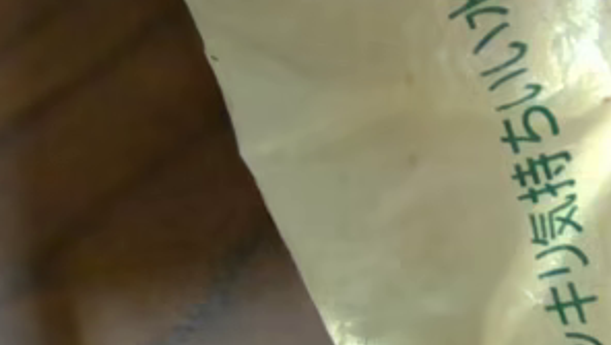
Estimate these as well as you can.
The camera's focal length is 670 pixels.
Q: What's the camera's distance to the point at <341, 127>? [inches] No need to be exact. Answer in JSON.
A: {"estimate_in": 4}
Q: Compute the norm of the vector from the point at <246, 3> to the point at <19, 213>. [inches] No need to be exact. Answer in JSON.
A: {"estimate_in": 2}
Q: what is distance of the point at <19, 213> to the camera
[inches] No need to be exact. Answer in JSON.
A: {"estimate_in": 4}
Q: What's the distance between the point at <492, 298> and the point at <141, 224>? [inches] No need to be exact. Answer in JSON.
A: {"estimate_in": 2}
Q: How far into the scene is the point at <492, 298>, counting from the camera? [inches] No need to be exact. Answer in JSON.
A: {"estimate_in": 4}
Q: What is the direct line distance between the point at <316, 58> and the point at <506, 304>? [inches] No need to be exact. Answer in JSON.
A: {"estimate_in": 2}
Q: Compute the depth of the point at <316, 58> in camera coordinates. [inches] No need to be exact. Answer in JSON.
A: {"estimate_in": 4}
